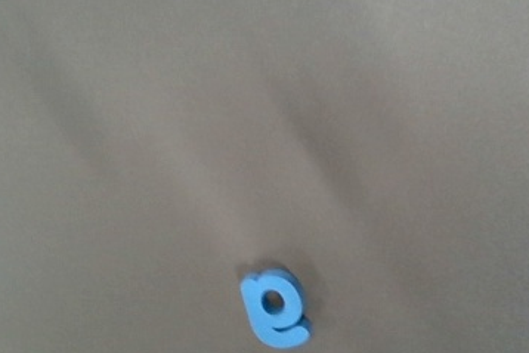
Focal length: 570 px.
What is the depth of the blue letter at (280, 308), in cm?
23.8
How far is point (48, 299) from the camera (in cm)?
26.0
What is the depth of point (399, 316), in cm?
23.7
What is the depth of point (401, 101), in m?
0.211
